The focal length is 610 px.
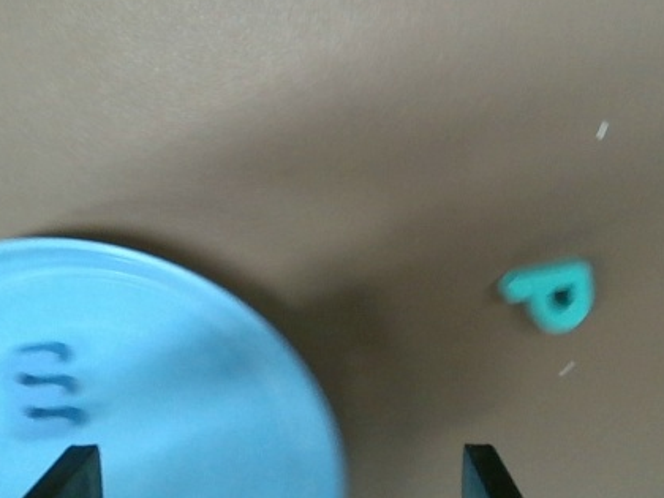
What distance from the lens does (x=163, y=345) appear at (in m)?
0.231

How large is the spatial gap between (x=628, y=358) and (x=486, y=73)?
13.1 centimetres

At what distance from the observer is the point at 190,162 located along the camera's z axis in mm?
222

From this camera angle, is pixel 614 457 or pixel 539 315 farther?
pixel 614 457

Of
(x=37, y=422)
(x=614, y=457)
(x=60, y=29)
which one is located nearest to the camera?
(x=60, y=29)

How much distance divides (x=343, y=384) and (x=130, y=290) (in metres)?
0.091

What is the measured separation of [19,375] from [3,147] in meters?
0.086

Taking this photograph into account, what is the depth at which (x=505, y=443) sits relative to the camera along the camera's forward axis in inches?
10.24

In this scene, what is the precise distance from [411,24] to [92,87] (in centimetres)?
11.5

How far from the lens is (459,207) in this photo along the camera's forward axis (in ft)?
0.762

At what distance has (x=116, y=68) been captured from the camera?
0.693ft

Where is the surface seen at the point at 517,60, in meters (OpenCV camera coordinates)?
(0.067, -0.068, 0.219)

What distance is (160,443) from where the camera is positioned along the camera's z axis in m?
0.243

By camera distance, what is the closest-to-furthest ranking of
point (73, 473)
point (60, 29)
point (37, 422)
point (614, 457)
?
point (73, 473), point (60, 29), point (37, 422), point (614, 457)

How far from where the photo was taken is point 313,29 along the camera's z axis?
212mm

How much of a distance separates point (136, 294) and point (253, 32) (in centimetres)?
10.2

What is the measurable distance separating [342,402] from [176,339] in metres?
0.072

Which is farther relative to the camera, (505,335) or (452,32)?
(505,335)

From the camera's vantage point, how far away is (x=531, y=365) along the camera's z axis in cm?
25.2

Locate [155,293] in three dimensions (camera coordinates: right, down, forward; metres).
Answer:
(-0.063, 0.016, 0.220)

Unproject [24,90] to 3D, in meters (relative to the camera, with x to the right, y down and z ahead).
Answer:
(-0.108, -0.056, 0.211)

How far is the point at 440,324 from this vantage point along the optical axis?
0.244 m
